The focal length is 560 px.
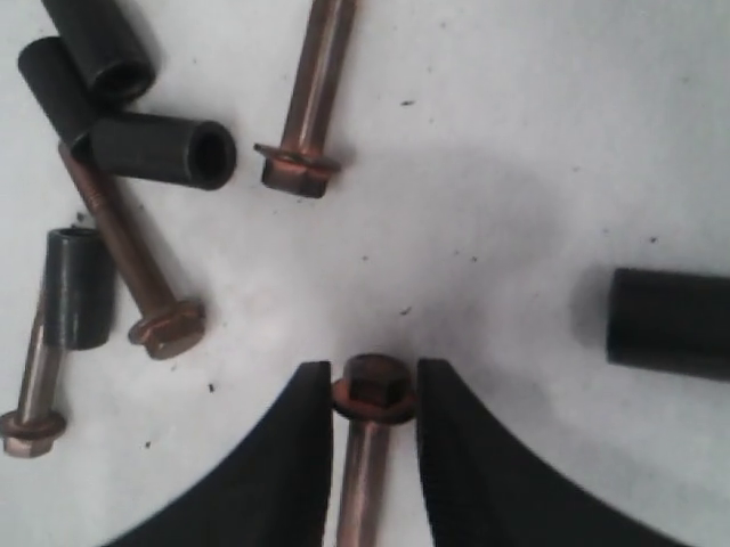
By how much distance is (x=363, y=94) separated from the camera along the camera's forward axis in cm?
13.6

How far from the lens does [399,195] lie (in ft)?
0.441

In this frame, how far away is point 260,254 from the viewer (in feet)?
0.502

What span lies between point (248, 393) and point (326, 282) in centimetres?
4.2

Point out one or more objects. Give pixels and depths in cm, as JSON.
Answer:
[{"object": "copper bolt", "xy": [368, 455], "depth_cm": 13.1}]

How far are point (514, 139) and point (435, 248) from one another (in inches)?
1.19

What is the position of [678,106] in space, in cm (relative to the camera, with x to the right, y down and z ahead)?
(6.0, -2.7, 10.9)

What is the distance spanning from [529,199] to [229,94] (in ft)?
0.278

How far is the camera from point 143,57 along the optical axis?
15.7 centimetres

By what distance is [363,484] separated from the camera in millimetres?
133

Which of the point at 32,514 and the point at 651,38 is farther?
the point at 32,514

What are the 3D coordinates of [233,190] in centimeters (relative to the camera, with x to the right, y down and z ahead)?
(-3.6, -1.6, 15.5)

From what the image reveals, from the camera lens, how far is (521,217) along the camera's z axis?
4.84 inches

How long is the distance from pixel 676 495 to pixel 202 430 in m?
0.123

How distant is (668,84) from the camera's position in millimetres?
109

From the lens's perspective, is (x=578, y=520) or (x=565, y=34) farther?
(x=565, y=34)

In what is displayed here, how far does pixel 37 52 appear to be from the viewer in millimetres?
160

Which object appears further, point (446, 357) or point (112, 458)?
point (112, 458)
